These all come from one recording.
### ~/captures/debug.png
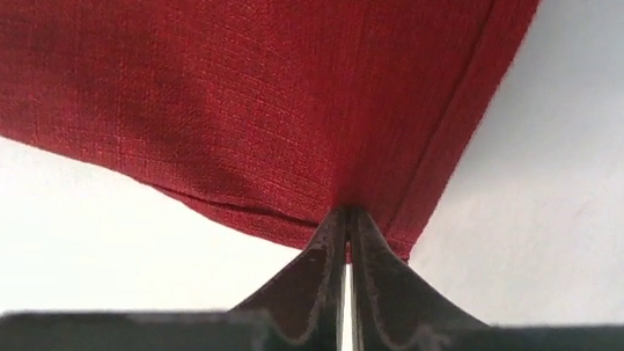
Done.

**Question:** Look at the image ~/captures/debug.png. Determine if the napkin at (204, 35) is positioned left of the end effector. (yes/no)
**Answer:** Yes.

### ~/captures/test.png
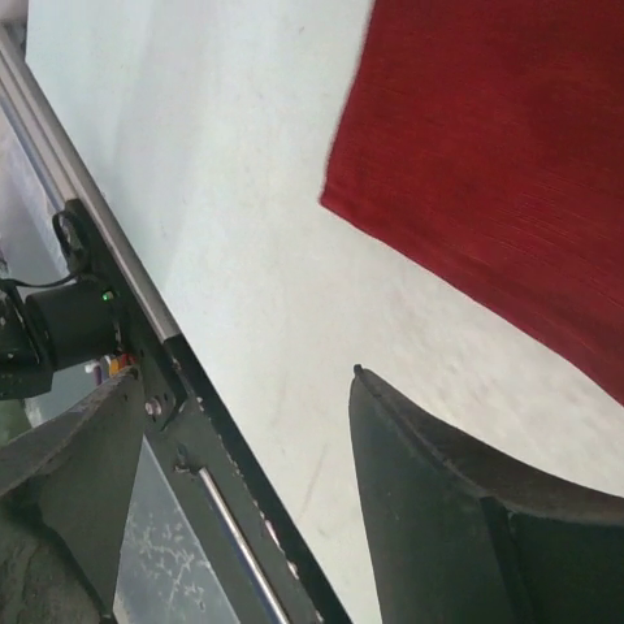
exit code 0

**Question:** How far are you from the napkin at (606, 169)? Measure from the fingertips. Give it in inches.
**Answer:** 4.4 inches.

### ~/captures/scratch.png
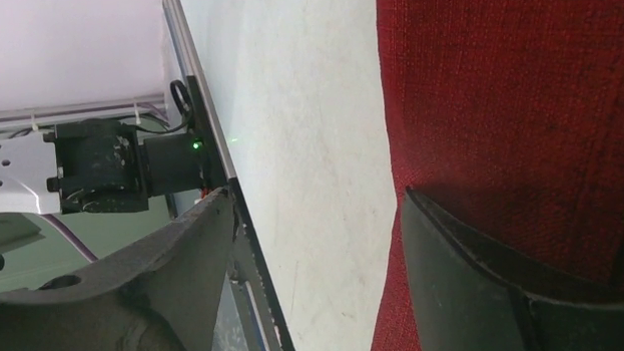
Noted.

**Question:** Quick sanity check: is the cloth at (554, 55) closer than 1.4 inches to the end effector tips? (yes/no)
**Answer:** No.

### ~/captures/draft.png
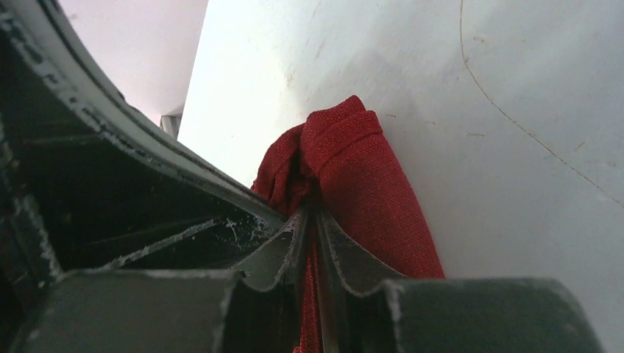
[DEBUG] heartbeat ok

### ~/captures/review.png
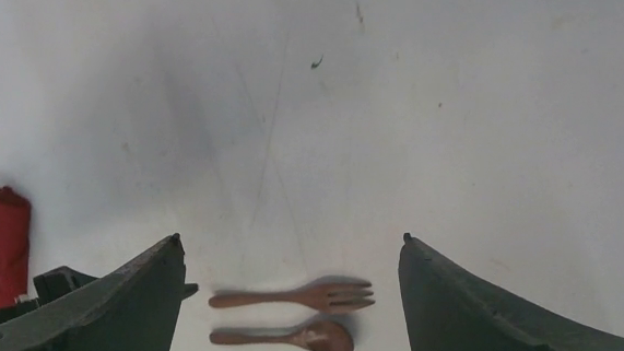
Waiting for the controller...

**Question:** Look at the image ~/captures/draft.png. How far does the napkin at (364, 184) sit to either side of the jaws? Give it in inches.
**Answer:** Right by 0.7 inches.

